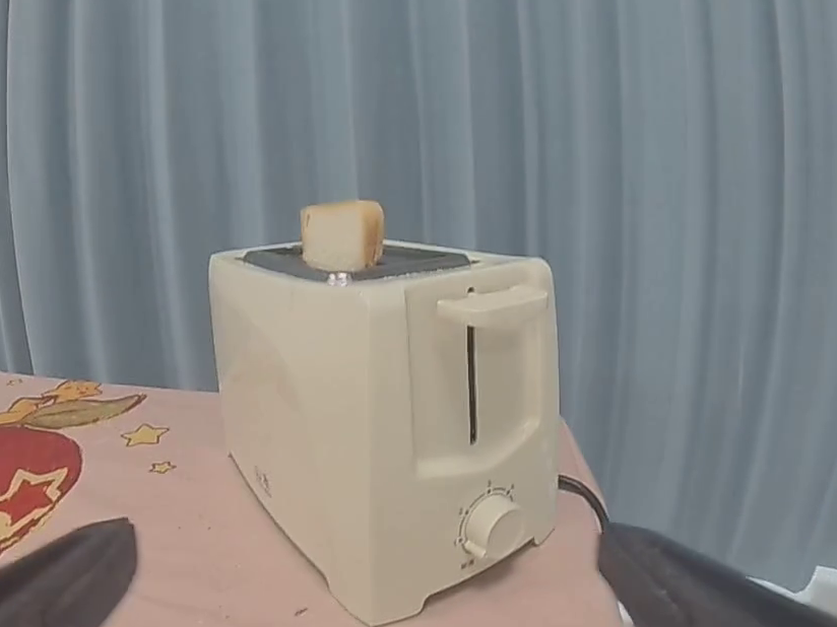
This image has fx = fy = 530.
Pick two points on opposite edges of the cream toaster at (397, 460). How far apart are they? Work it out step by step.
Physical span ≈ 20.2 cm
Endpoints: (372, 203), (413, 614)
Span in pixels = sqrt((413 - 372)^2 + (614 - 203)^2) = 413 px
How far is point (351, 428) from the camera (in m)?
0.209
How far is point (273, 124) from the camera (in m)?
0.946
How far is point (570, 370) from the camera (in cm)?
92.6
